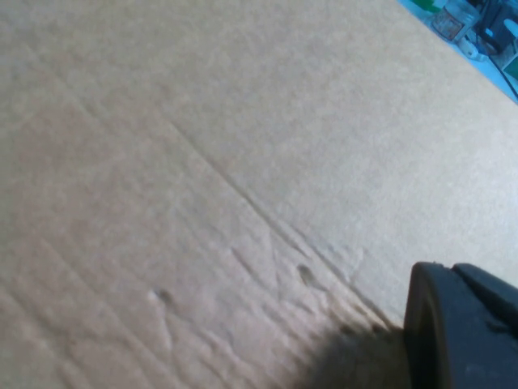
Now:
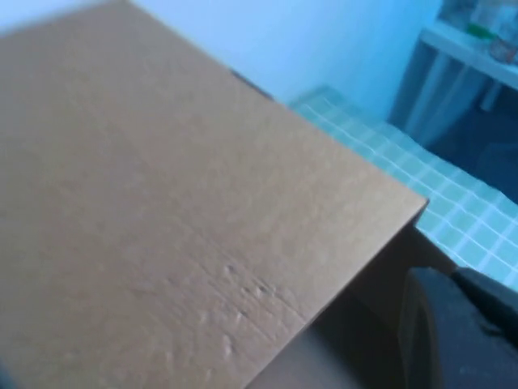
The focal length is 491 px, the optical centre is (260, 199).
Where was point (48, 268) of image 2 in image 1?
out of view
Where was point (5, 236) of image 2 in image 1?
out of view
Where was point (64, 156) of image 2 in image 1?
out of view
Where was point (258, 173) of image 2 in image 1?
out of view
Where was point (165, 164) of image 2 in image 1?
out of view
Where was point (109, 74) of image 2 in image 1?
out of view
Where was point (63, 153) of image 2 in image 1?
out of view
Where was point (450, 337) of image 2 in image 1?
on the gripper
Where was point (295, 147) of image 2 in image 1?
out of view
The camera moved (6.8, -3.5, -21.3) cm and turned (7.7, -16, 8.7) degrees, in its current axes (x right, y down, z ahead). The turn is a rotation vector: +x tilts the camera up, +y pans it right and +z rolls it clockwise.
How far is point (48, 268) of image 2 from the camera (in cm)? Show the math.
Same point in image 1: out of view, so can't triangulate
Depth by eye ≈ 30.0 cm
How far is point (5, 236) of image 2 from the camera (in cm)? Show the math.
Same point in image 1: out of view, so can't triangulate
Depth by eye ≈ 30.9 cm
